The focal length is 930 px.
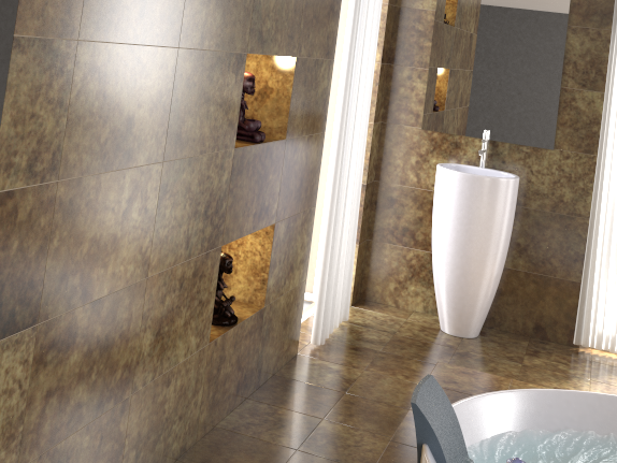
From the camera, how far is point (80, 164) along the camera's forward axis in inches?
96.5

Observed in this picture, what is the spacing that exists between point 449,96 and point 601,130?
2.86 feet

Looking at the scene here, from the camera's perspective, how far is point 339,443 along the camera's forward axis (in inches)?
152

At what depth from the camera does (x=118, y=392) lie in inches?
117

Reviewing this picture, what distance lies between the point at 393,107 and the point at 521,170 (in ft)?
2.71

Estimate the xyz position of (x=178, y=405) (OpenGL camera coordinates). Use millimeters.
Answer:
(-448, -576, -3451)

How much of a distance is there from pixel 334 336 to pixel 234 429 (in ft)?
4.47

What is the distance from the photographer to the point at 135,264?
2.89 m

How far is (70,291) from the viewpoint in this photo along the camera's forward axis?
101 inches

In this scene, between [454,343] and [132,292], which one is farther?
[454,343]

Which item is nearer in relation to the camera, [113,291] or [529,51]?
[113,291]

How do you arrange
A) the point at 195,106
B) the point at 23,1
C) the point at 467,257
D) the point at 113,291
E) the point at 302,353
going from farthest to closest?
the point at 467,257
the point at 302,353
the point at 195,106
the point at 113,291
the point at 23,1

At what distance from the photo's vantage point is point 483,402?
13.0 ft

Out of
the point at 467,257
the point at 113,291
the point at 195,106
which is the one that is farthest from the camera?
the point at 467,257

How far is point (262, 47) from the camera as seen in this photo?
3.55 metres

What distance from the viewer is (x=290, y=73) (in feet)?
13.0

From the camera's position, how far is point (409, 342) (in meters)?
5.23

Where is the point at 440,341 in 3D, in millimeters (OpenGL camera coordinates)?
(703, -559, -5323)

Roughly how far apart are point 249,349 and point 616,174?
2438mm

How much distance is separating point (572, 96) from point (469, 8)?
2.54ft

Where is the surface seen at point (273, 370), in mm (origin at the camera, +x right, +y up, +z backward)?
(-159, -595, -4458)

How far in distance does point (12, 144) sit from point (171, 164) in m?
0.88
